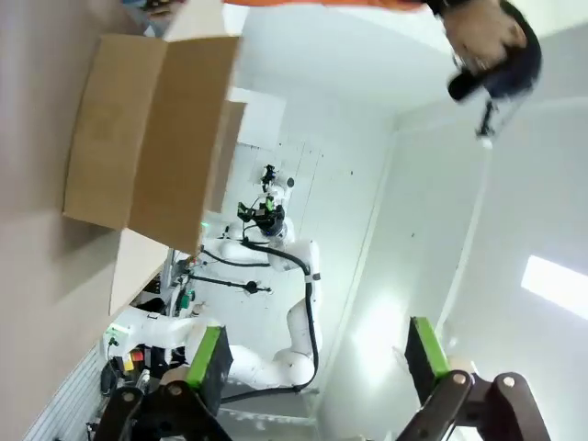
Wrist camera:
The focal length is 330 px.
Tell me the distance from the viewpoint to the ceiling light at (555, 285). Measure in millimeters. Approx. 1196 mm.
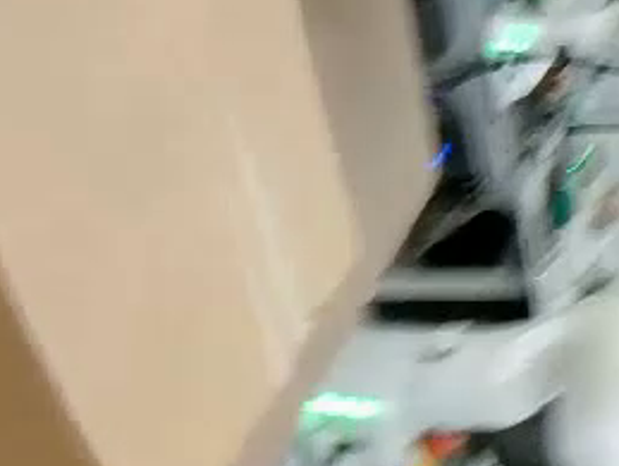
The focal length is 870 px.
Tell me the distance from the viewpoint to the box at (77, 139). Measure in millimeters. Approx. 298 mm.
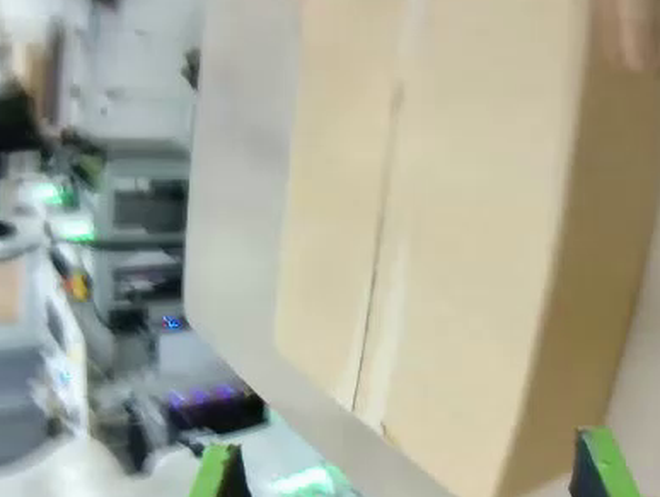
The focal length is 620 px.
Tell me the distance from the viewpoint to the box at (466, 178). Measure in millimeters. Approx. 325 mm.
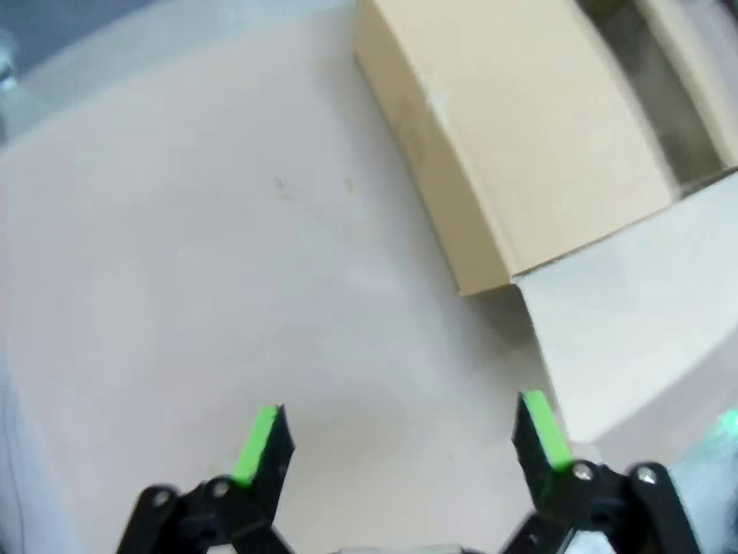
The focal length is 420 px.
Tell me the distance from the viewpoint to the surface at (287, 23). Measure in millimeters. Approx. 360 mm.
